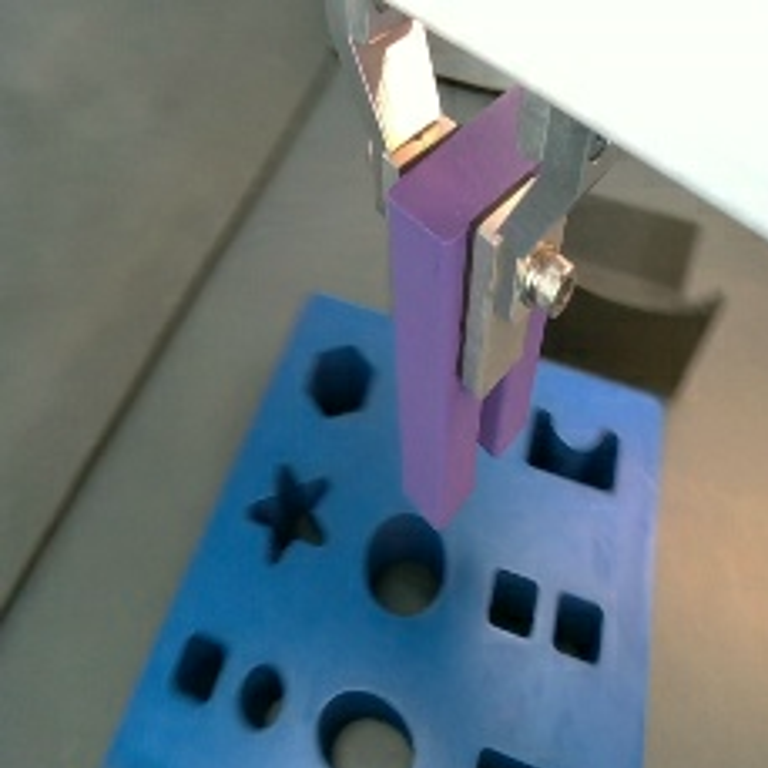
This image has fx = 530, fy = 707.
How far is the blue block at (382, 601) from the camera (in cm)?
25.9
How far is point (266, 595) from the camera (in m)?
0.26
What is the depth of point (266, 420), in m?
0.31
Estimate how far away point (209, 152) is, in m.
0.43
